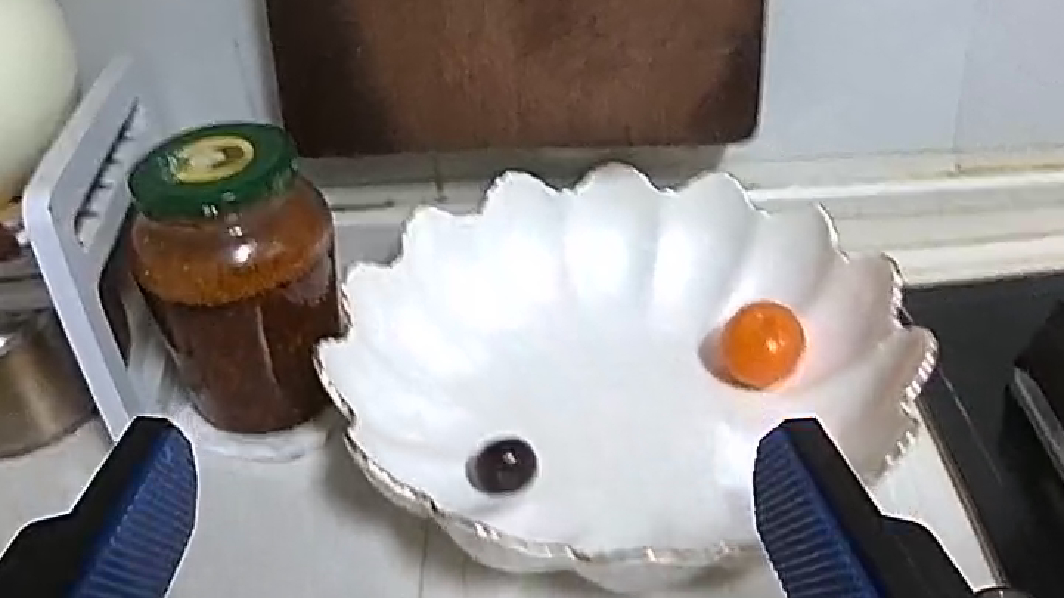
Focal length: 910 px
> With columns numbered from the left edge, is the column shift that would bring the upright jar at pixel (x=235, y=282) to the centre positive or negative?
Options: negative | positive
positive
> If I stand where the camera is, which way do I move my hand to go from the upright jar at pixel (x=235, y=282) to the round orange fruit at pixel (x=762, y=344), left or right?
Options: right | left
right
> If the dark grape at pixel (x=503, y=467) slides right in the image, does the sideways gap between it and the round orange fruit at pixel (x=762, y=344) get smaller?
Options: yes | no
yes
